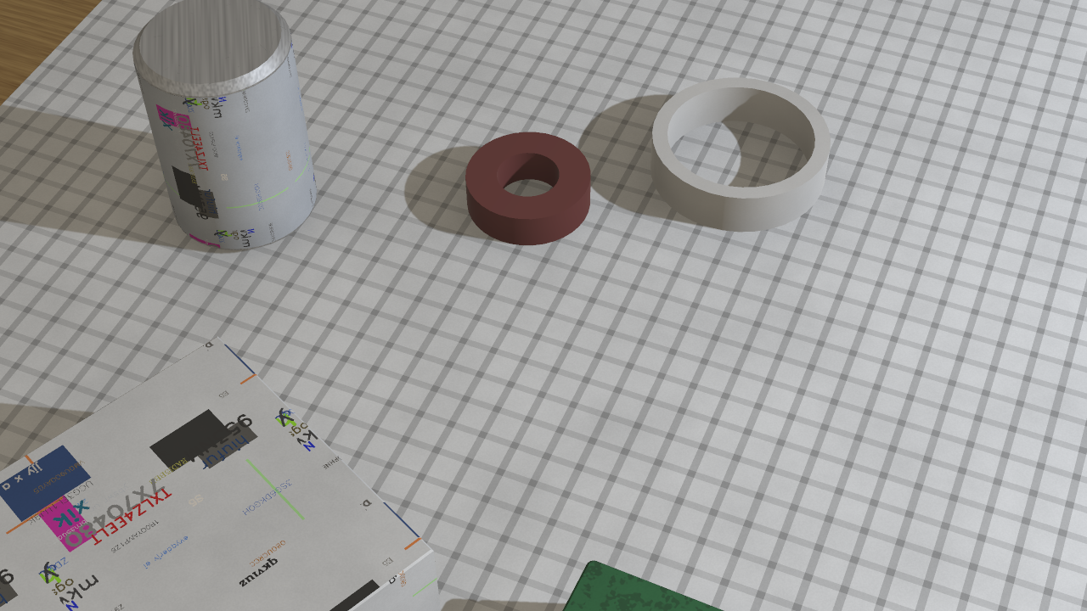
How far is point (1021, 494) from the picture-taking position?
70.4cm

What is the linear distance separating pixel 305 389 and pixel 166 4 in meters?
0.310

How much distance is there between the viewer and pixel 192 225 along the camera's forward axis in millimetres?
798

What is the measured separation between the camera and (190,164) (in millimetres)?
760

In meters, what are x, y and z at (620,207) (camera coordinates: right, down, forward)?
(0.040, -0.051, 0.824)

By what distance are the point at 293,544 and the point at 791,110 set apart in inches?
14.85

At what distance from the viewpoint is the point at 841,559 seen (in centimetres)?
68.3

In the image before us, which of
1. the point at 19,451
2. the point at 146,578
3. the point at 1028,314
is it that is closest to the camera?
the point at 146,578

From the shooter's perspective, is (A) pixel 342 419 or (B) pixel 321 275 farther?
(B) pixel 321 275

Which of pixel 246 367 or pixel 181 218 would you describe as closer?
pixel 246 367

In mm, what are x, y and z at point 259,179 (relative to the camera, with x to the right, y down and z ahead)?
(-137, -61, 771)

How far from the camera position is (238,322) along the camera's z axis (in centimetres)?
77.5

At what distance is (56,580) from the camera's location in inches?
23.81

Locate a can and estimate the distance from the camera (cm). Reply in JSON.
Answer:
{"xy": [228, 120], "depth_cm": 73.8}

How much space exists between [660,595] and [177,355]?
10.72 inches

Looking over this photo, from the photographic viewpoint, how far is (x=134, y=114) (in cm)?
87.6

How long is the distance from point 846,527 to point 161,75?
1.208 ft

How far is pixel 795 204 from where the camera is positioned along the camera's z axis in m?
0.808
